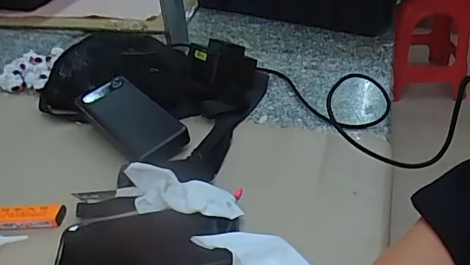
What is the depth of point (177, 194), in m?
0.441
